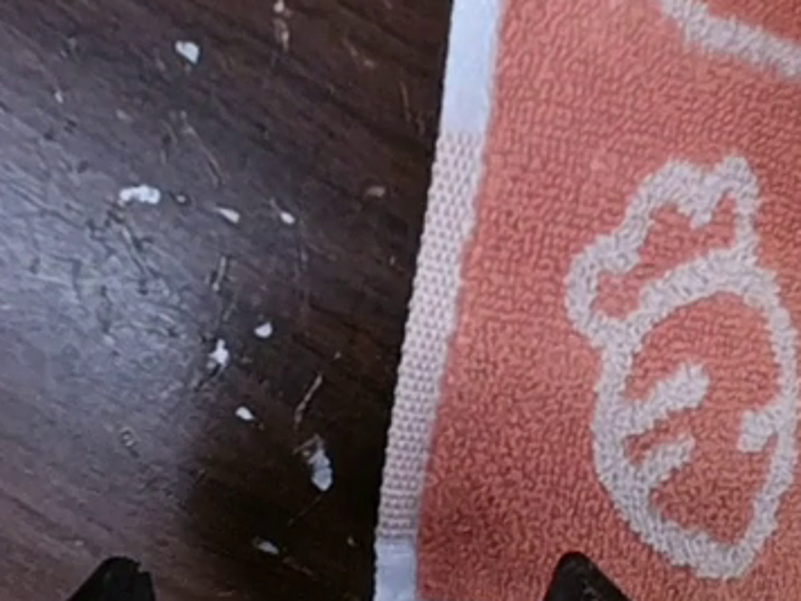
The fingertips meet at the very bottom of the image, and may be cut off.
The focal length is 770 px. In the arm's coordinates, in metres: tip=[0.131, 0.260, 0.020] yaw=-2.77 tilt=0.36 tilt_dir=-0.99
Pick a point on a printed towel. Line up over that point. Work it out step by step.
Printed towel: at (727, 217)
Spot straight below the gripper: (352, 544)
Error right in the image ≈ 0.054 m
Error up in the image ≈ 0.050 m
Image right, in the arm's axes = (cos(yaw), sin(yaw)) = (cos(-2.77), sin(-2.77)) = (-0.932, -0.363)
Image up, in the arm's axes = (-sin(yaw), cos(yaw)) = (0.363, -0.932)
Move = error right · image right + error up · image up = 0.054 · (-0.932, -0.363) + 0.050 · (0.363, -0.932) = (-0.032, -0.066) m
New position = tip + move = (0.131, 0.260) + (-0.032, -0.066) = (0.099, 0.194) m
Length of the move = √((-0.032)² + (-0.066)²) = 0.073 m
Already lined up (within 0.02 m)? 0.073 ≥ 0.02, so no
